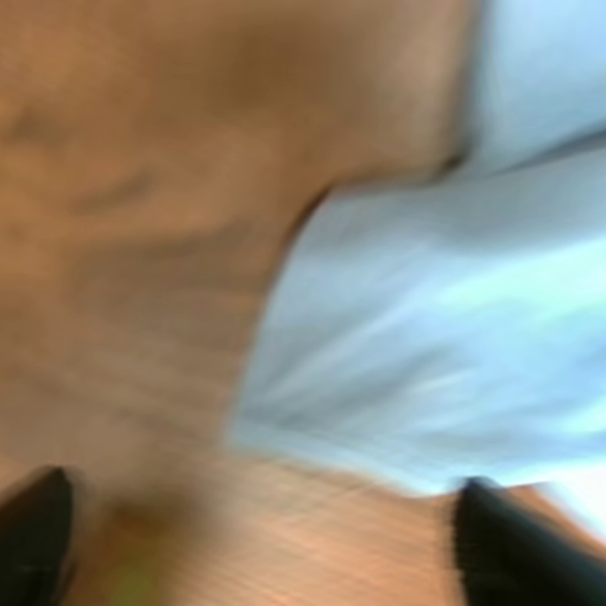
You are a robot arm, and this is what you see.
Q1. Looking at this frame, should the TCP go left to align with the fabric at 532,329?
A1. no

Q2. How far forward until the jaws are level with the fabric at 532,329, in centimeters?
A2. 7.0

